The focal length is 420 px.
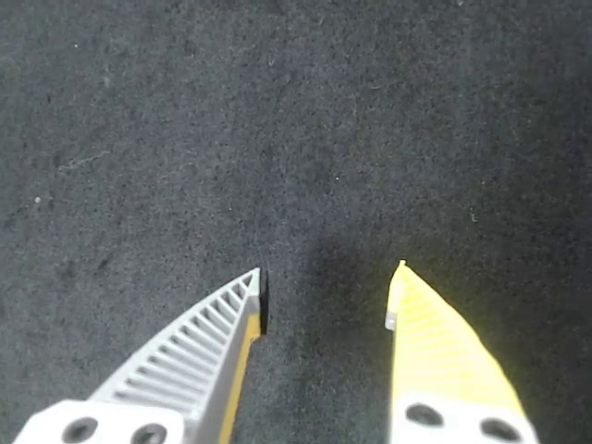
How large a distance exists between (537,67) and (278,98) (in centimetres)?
8.8

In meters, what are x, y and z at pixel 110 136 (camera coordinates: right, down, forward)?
(-0.066, -0.030, 0.159)

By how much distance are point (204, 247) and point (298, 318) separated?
0.04 meters

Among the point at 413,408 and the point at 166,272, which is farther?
the point at 166,272

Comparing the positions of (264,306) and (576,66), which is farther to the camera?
(576,66)

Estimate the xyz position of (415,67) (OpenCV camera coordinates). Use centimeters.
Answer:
(4.5, -5.2, 14.7)

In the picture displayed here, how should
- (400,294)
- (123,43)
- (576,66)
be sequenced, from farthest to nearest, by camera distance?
1. (123,43)
2. (576,66)
3. (400,294)

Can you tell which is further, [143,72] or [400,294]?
[143,72]

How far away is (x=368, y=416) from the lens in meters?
0.14

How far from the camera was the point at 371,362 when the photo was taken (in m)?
0.14

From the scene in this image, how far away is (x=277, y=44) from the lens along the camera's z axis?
0.504 ft

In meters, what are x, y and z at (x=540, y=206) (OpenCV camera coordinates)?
(0.084, -0.003, 0.139)

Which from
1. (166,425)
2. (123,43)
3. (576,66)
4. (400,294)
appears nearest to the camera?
(166,425)

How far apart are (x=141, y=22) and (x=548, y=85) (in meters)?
0.15

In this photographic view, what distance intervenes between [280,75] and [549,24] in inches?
3.66

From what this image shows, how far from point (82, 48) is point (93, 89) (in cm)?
1.7

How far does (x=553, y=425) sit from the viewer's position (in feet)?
0.44

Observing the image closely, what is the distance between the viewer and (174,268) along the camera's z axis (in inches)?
6.01

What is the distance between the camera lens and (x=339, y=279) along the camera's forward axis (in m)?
0.14

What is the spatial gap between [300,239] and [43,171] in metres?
0.10

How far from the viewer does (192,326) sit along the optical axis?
0.10 m

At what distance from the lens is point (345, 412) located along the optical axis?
0.464 ft

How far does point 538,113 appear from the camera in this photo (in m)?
0.14
